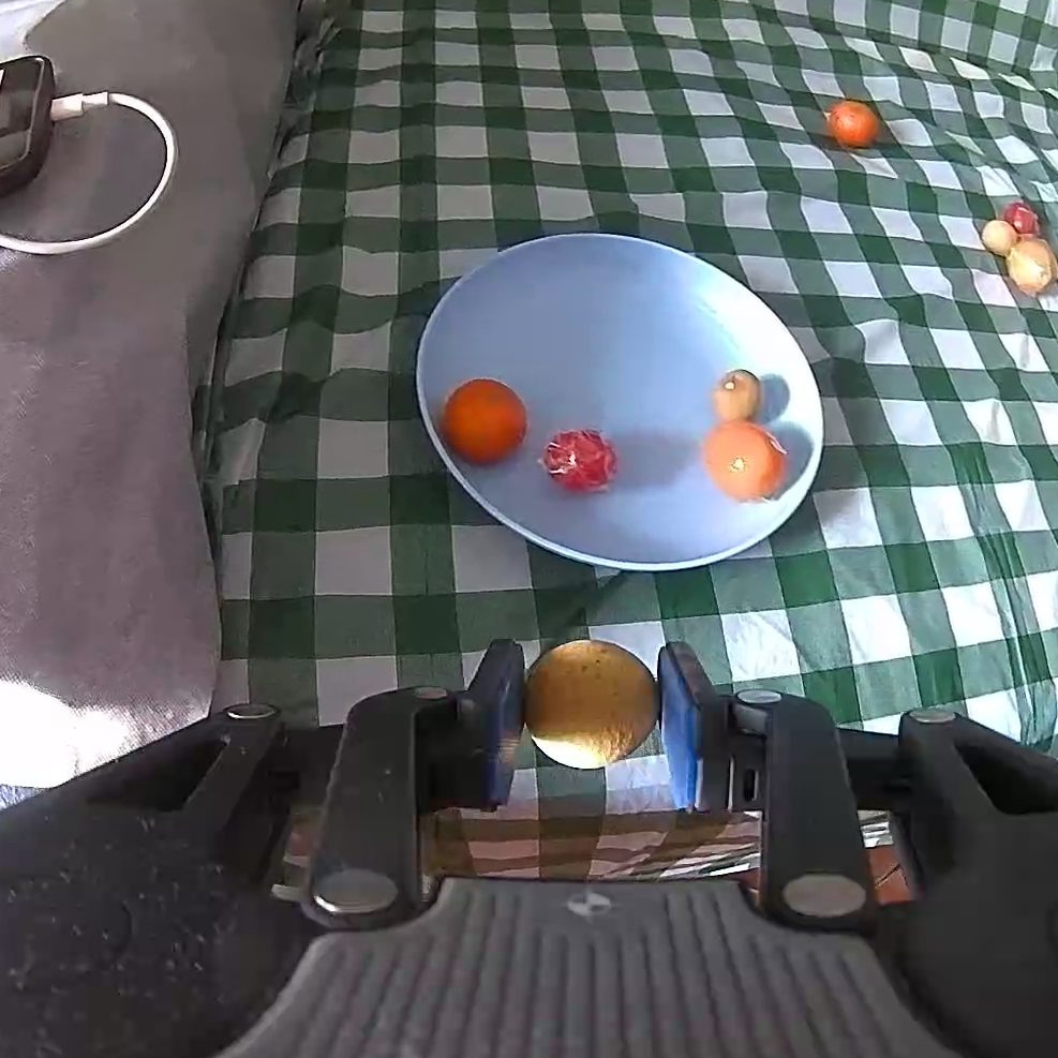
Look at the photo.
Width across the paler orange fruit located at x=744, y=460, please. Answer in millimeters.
40
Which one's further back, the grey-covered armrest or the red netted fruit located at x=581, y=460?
red netted fruit
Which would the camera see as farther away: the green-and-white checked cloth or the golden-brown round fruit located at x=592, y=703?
green-and-white checked cloth
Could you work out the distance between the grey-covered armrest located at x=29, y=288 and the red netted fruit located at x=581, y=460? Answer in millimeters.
228
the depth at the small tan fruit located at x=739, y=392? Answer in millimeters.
377
